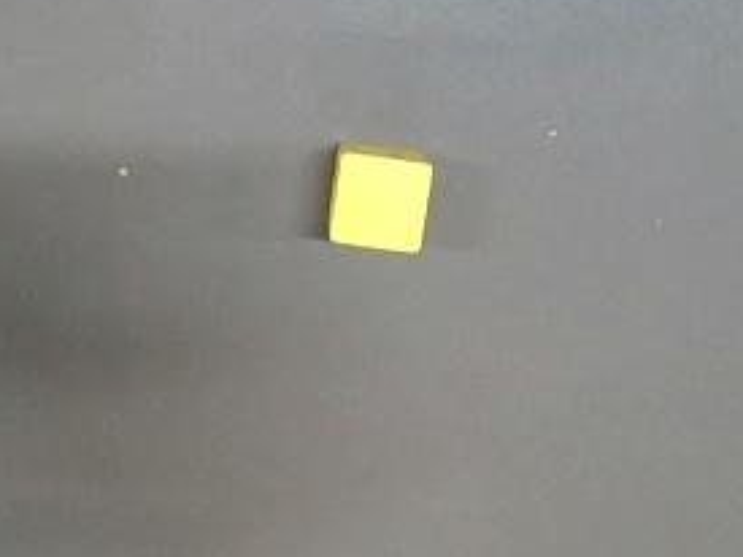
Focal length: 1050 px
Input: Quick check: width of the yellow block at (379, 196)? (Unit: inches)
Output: Approximately 2.1in.
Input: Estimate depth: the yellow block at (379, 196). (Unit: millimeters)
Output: Depth: 563mm.
